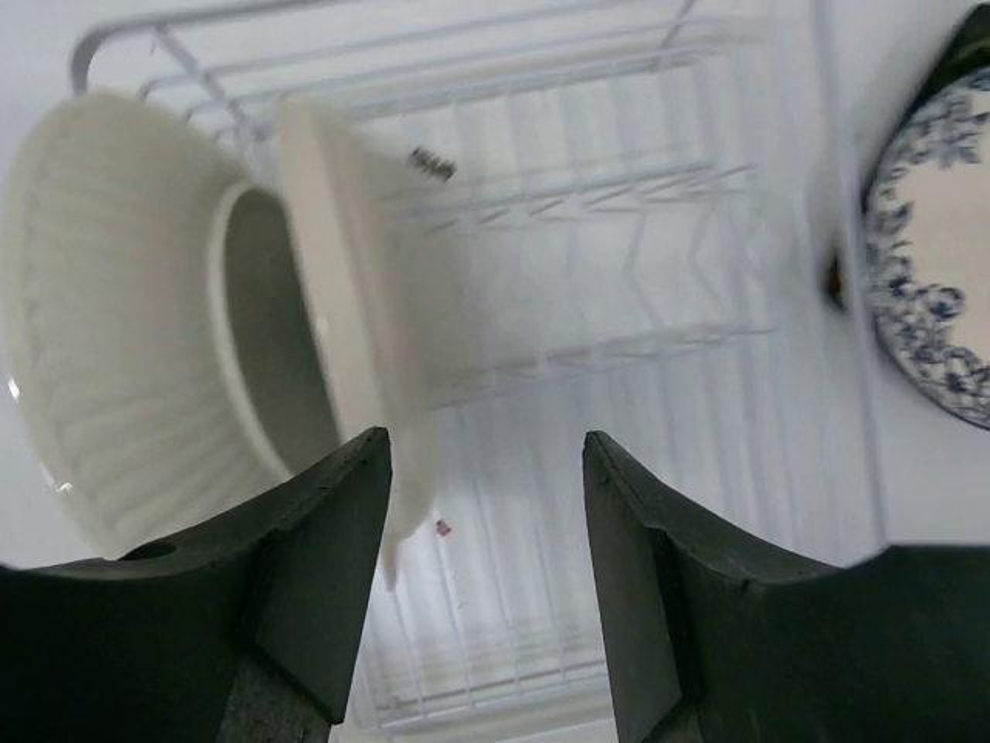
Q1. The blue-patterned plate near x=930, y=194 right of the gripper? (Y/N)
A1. Y.

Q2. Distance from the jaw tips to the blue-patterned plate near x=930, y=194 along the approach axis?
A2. To be level with the blue-patterned plate near x=930, y=194, the gripper must still advance 9.0 inches.

